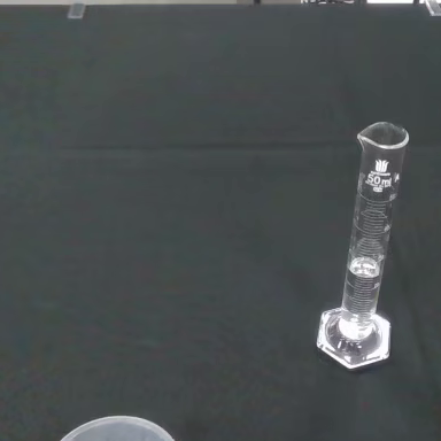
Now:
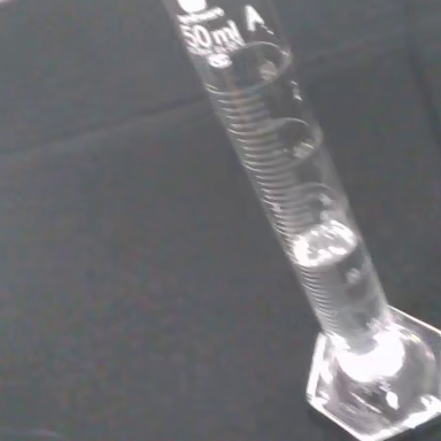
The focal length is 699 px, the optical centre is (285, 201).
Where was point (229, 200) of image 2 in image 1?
[252, 220]
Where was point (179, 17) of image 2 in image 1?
[371, 171]
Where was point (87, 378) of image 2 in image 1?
[172, 311]
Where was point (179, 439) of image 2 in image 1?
[240, 353]
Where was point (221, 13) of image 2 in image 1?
[389, 174]
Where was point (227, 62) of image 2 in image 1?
[380, 191]
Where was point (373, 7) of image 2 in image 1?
[340, 112]
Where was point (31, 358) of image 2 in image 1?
[127, 293]
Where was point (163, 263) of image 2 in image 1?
[212, 251]
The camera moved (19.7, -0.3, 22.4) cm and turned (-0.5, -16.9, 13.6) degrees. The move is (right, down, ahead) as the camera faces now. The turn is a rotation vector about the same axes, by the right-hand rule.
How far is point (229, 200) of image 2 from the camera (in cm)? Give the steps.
In image 1: (252, 220)
Lens distortion: small
Corrected for the turn = (252, 220) rotated by (0.5, 16.9, -13.6) degrees = (465, 197)
Shift in x = 465 − 229 = 236 px
Pixels from centre = 465 − 285 = 180 px
Depth = (focal length × move right − pixels from centre × move ahead) ÷ shift = (699 × 19.7 − 180 × 22.4) ÷ 236 = (13770.3 − 4032) ÷ 236 = 9738.3 ÷ 236 = 41.3 cm
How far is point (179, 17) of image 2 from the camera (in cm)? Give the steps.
In image 1: (371, 171)
Lens distortion: small
Corrected for the turn = (371, 171) rotated by (0.5, 16.9, -13.6) degrees = (581, 115)
Shift in x = 581 − 179 = 402 px
Pixels from centre = 581 − 285 = 296 px
Depth = (focal length × move right − pixels from centre × move ahead) ÷ shift = (699 × 19.7 − 296 × 22.4) ÷ 402 = (13770.3 − 6630.4) ÷ 402 = 7139.9 ÷ 402 = 17.8 cm
